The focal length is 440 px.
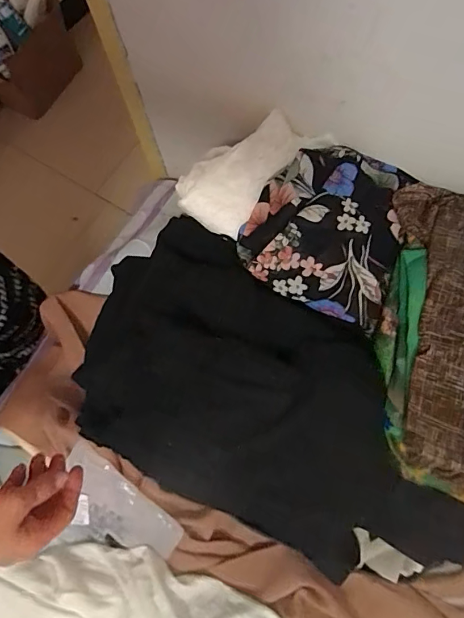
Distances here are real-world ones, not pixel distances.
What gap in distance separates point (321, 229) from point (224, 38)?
0.21 meters

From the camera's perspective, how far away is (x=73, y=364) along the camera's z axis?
0.66 metres

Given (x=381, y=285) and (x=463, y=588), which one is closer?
(x=381, y=285)

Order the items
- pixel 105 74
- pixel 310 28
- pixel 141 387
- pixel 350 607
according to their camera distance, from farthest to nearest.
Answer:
1. pixel 105 74
2. pixel 350 607
3. pixel 141 387
4. pixel 310 28

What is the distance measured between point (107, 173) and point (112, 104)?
24.4 centimetres

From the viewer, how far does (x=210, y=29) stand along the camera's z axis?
15.43 inches

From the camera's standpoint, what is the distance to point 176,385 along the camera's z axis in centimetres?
47.9

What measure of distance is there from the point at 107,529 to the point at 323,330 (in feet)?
1.36

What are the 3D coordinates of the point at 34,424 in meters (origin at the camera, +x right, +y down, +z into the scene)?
(-0.269, 0.142, 0.667)

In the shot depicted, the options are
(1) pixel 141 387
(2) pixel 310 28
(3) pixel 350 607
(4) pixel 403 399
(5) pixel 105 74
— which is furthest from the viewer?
(5) pixel 105 74

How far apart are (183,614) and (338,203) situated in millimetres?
508

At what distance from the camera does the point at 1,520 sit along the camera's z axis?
0.42 meters

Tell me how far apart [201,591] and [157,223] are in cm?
50.3

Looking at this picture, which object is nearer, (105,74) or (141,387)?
(141,387)

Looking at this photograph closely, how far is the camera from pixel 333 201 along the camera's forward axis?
1.388 ft

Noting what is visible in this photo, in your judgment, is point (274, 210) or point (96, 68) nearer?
point (274, 210)

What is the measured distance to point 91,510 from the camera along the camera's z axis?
65.9cm

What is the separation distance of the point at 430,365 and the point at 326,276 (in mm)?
114

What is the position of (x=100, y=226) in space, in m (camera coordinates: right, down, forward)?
(-0.391, -0.266, 1.308)

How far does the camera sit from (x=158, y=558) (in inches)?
25.26

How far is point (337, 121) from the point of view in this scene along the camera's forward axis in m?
0.42

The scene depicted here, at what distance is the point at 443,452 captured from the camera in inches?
14.14

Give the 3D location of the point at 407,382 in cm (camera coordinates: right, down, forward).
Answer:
(15.1, 5.5, 39.9)
